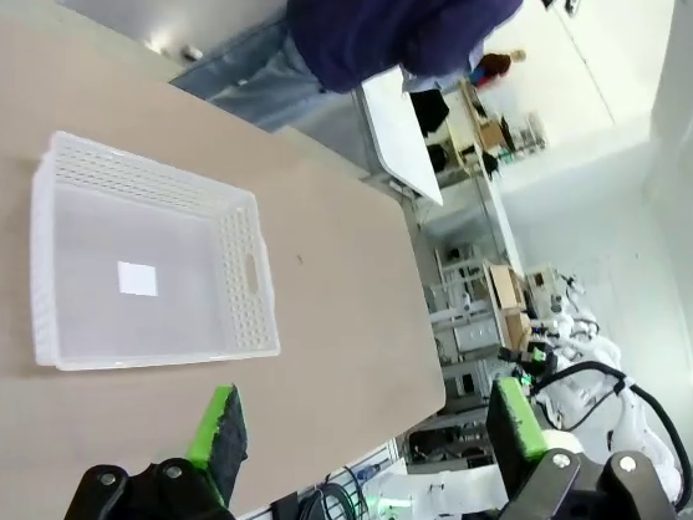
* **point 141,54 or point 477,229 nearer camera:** point 141,54
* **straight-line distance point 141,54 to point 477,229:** 3.87 metres
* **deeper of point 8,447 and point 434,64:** point 434,64
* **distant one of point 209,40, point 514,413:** point 209,40
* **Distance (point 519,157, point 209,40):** 3.18 metres
